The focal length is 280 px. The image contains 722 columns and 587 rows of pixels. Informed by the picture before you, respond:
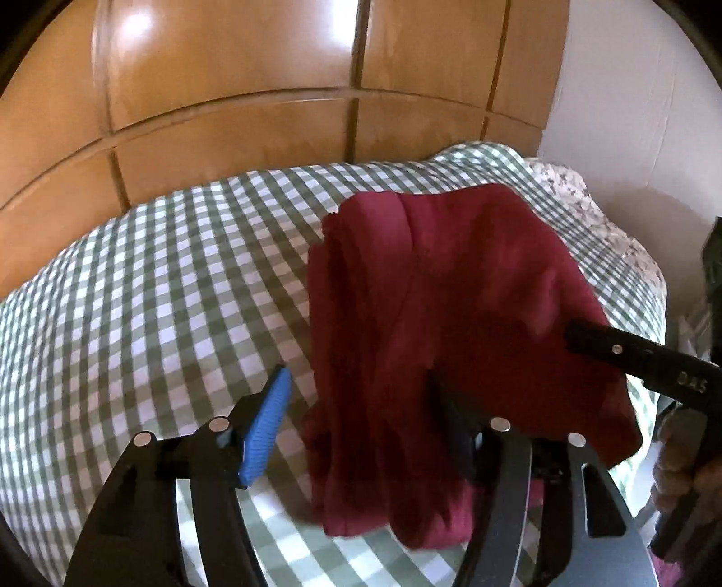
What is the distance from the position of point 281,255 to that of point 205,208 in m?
0.161

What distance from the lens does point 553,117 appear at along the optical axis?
2.166 feet

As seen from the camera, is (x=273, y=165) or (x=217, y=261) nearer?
(x=217, y=261)

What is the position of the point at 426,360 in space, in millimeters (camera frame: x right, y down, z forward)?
(27, 26, 115)

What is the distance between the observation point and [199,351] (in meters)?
0.179

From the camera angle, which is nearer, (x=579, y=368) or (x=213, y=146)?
(x=579, y=368)

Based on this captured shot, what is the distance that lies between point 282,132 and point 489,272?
16.89 inches

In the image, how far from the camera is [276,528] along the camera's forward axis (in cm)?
10.5

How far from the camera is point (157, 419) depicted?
13.6cm

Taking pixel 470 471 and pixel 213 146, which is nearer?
pixel 470 471

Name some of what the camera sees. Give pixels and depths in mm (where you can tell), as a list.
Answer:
- dark red garment (432, 325): 125 mm
- floral pillow (582, 203)
- green-and-white checked cover (158, 280): 225 mm
- white wall (632, 90)
- wooden panelled wardrobe (235, 90): 307 mm

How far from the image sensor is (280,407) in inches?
3.82

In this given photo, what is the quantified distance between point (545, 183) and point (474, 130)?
27.1 cm

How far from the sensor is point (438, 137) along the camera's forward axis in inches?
22.99

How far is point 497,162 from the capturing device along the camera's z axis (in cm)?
50.2

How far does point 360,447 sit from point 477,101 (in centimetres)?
80.4

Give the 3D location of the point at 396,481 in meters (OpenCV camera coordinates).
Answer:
(0.014, 0.071, 0.092)

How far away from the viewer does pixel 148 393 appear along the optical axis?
147 mm
